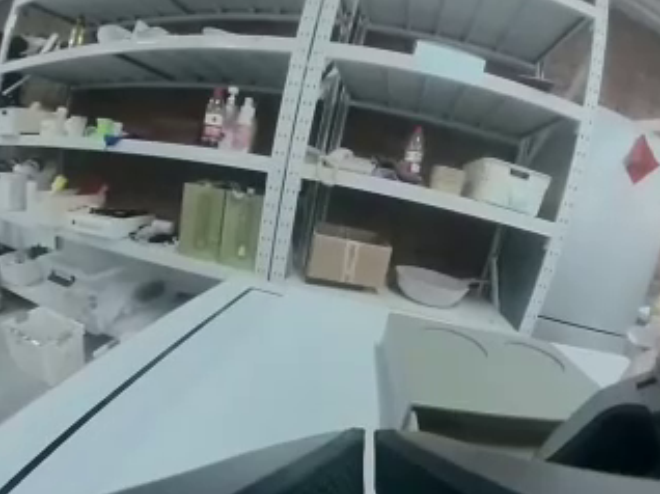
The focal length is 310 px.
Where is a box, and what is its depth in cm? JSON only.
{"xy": [347, 254], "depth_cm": 108.6}
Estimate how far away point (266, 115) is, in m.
1.550
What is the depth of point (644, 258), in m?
1.017
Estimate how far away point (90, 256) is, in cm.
119.8
